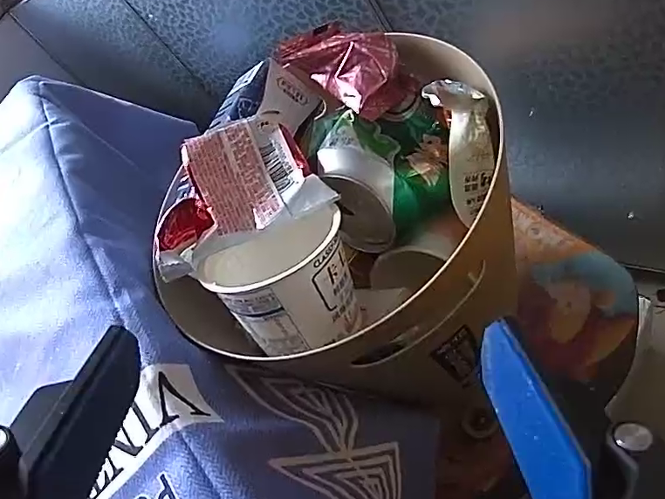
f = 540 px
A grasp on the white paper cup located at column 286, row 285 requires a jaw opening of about 5.1 cm.
